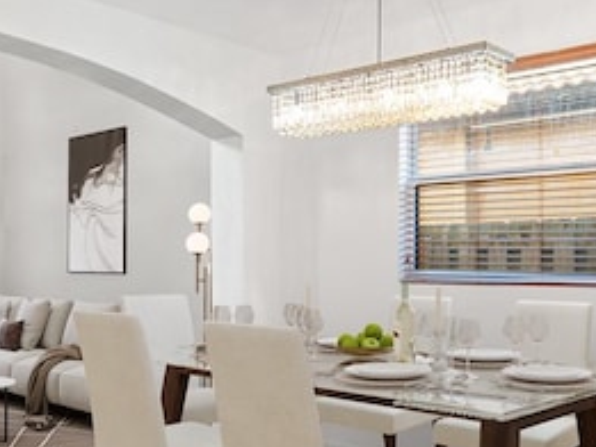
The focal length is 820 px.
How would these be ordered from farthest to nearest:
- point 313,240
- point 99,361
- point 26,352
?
1. point 26,352
2. point 313,240
3. point 99,361

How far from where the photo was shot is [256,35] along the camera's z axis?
15.7 feet

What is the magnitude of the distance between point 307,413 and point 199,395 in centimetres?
184

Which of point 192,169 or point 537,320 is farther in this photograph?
point 192,169

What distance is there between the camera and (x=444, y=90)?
3.26m

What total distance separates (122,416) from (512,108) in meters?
2.65

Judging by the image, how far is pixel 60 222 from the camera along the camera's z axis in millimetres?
7161

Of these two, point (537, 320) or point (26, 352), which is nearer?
point (537, 320)

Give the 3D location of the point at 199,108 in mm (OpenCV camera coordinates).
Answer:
(-575, -655, 4676)

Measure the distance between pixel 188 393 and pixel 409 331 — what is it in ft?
4.16

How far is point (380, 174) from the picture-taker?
4.69 m

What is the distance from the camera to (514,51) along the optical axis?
4.31m

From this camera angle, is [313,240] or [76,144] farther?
[76,144]

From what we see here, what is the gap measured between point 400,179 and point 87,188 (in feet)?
10.7

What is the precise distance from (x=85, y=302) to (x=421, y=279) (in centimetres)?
326

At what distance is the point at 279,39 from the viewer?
4.89 m

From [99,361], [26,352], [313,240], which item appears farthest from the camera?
[26,352]

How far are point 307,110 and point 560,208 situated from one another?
144 centimetres

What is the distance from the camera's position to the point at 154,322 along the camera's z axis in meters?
4.05

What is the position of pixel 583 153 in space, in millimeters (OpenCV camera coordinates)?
(1308, -316, 4158)

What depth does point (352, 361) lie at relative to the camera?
3278 mm

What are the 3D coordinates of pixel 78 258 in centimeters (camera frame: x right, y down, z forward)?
(-193, 31, 694)

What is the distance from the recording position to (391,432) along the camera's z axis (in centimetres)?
369
